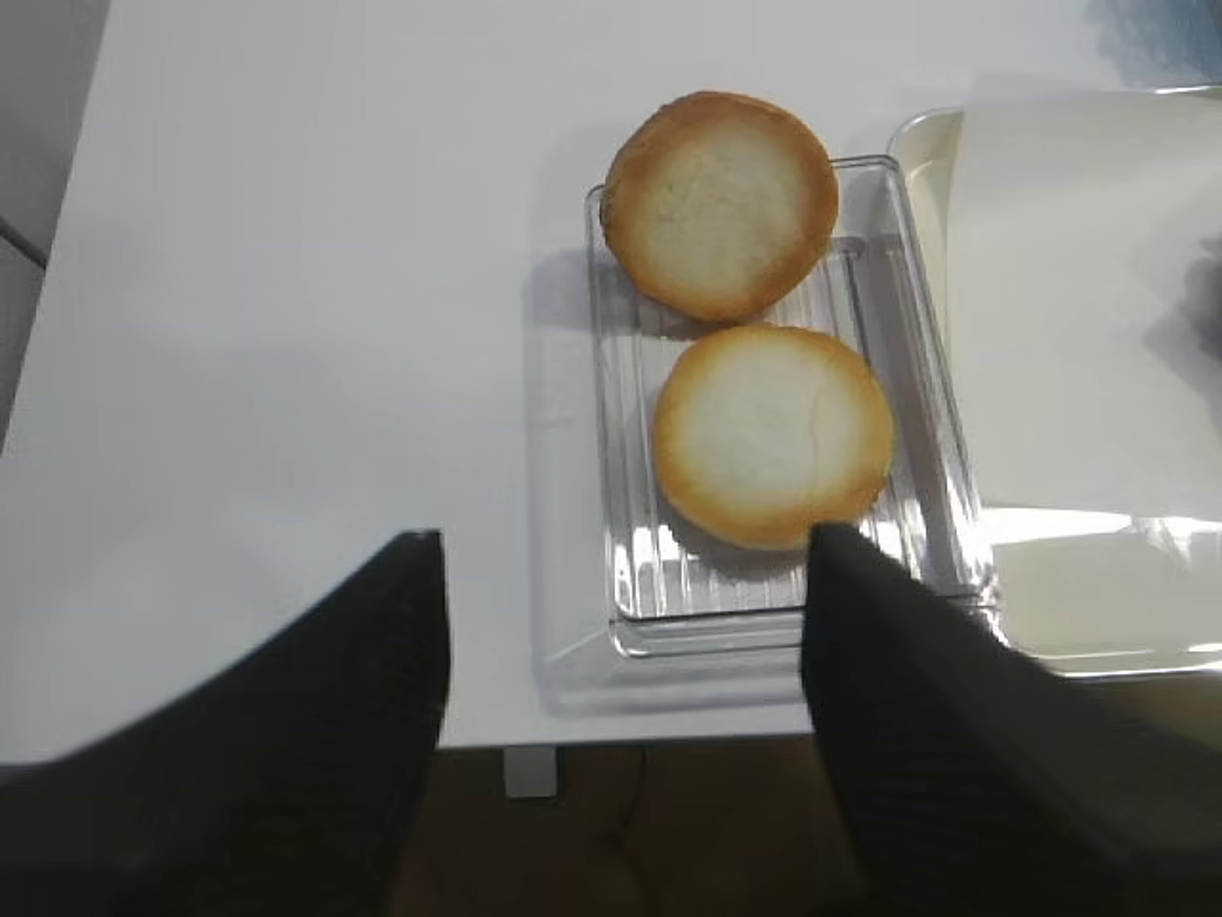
Question: Estimate the top bun's real width, not how big it looks in the image. Use cm. A rough figure will do. Format: JSON
Answer: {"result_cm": 9}

